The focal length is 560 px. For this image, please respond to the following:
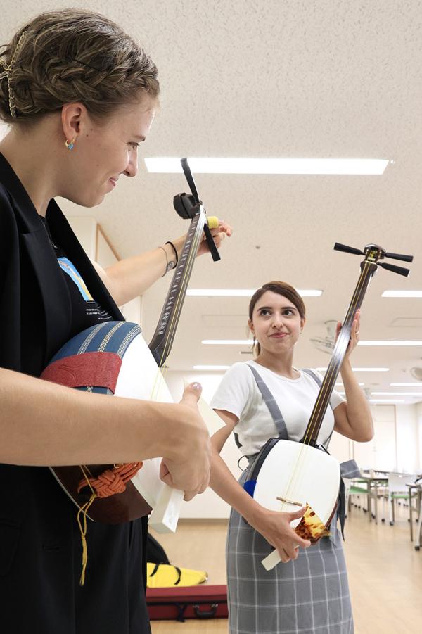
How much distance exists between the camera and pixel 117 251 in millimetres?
5996

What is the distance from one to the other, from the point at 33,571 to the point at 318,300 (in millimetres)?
7194

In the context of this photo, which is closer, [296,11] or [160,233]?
[296,11]

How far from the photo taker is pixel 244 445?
167cm

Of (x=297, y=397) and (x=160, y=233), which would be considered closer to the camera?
(x=297, y=397)

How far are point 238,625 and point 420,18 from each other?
8.69 feet

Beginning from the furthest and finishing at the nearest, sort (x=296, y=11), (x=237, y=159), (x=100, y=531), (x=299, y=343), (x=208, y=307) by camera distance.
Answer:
(x=299, y=343) → (x=208, y=307) → (x=237, y=159) → (x=296, y=11) → (x=100, y=531)

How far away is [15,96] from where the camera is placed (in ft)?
2.40

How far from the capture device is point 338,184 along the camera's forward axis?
429cm

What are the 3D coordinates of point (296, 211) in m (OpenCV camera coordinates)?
(0.74, -0.91, 4.81)

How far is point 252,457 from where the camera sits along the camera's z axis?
1.64 m

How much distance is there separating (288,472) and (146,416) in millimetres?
1035

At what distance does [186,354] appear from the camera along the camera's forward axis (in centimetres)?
1164

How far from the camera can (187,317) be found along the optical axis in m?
8.55

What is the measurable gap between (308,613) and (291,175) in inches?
131

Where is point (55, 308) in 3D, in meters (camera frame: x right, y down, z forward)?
(-0.20, -0.01, 0.71)

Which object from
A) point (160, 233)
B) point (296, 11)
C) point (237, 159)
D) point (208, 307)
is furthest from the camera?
point (208, 307)

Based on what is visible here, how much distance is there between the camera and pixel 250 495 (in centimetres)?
151

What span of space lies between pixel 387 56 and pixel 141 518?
110 inches

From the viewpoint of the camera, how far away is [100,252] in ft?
17.5

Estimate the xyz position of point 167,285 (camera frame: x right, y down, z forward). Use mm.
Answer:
(-545, -392, 6902)

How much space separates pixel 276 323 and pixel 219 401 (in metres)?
0.37

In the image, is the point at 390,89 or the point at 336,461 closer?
the point at 336,461
